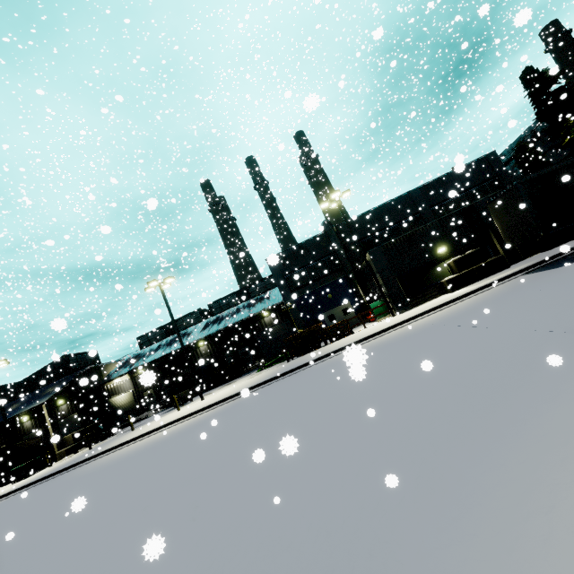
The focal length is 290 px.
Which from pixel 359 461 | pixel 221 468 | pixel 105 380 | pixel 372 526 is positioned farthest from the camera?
pixel 105 380

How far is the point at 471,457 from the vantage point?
3.19 metres

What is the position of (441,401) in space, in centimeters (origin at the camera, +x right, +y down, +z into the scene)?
(263, 194, 488)

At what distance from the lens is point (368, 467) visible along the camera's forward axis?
390 centimetres

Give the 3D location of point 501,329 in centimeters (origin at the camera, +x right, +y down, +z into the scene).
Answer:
(552, 110, 738)

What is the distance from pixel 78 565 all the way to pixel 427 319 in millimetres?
14457

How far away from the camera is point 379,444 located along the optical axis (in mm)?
4371

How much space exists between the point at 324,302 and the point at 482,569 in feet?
89.0

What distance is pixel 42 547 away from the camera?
6461 millimetres

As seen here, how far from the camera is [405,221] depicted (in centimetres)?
2884

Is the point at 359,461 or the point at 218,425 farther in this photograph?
the point at 218,425

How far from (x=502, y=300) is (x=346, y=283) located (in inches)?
713

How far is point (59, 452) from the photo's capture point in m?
26.2

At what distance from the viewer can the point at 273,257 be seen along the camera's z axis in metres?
2.16

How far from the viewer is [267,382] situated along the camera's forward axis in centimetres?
1658

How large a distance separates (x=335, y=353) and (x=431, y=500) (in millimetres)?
13406

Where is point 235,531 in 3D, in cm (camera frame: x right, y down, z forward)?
(-69, 326, 382)

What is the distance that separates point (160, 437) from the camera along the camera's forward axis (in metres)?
14.9

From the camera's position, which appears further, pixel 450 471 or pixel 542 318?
pixel 542 318

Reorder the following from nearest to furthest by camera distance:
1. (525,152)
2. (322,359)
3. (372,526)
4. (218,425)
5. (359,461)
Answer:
1. (372,526)
2. (359,461)
3. (218,425)
4. (322,359)
5. (525,152)

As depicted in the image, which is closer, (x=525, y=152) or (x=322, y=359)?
(x=322, y=359)

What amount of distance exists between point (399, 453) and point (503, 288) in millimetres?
13121

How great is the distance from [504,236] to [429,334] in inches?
341
